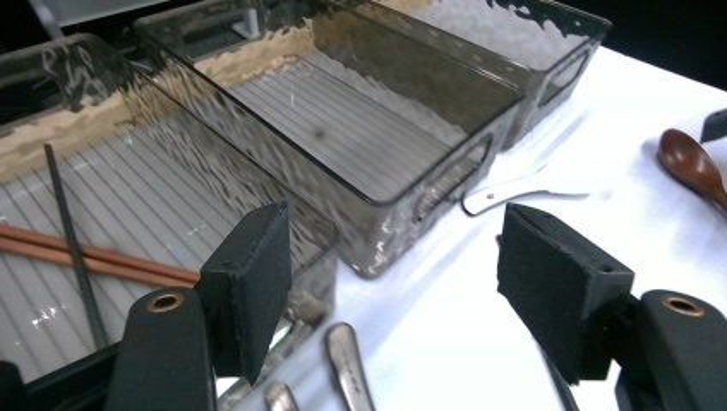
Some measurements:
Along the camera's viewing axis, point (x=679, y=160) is 317 mm out.
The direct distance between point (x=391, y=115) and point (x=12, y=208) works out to 299 mm.
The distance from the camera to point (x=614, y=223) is 285 mm.
